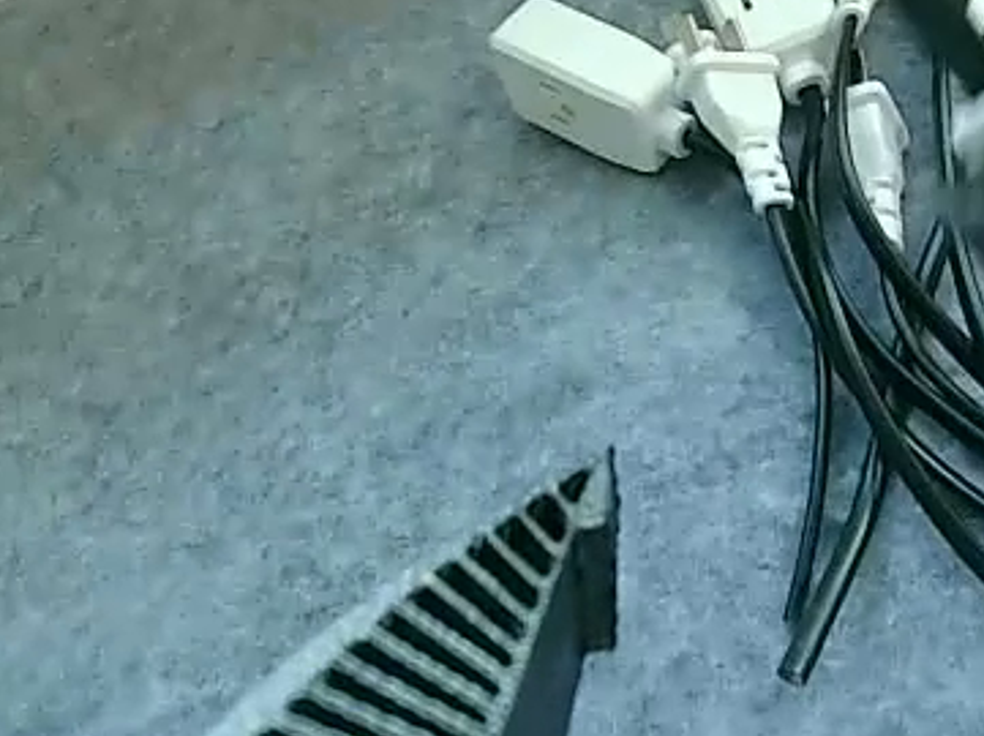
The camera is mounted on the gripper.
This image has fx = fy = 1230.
### width of the socket? Use cm.
3.1 centimeters

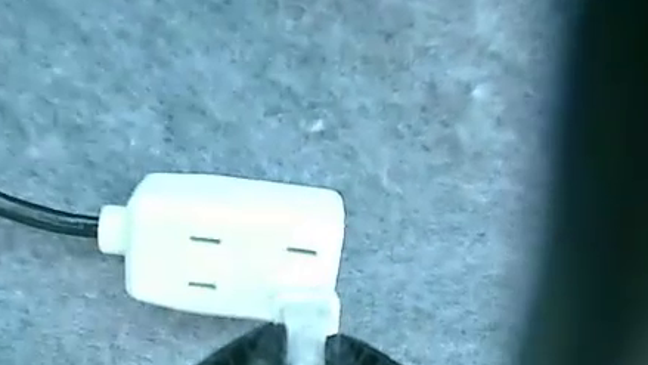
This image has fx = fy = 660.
### width of the white outlet socket? Use cm.
3.3 centimeters

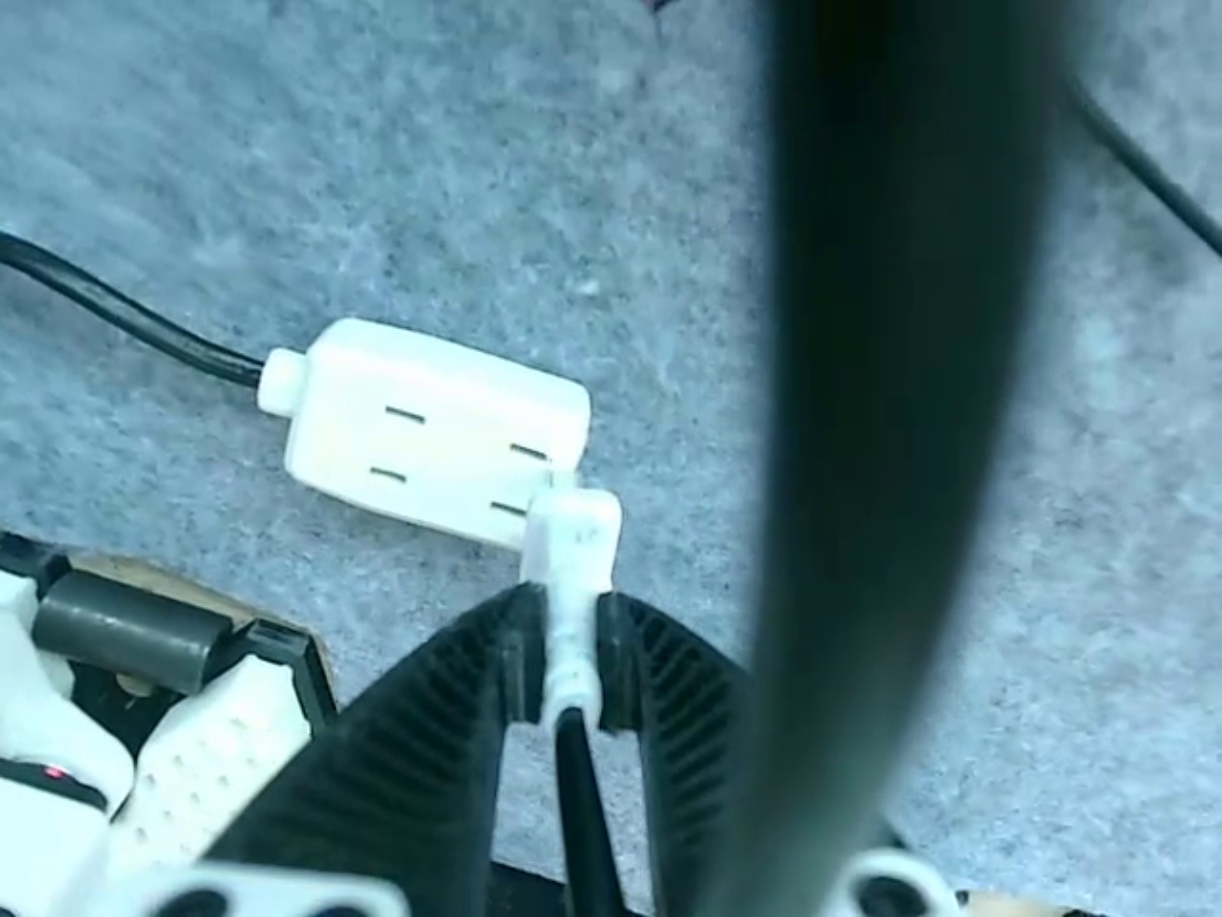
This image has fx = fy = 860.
### width of the white outlet block? Use cm.
3.3 centimeters

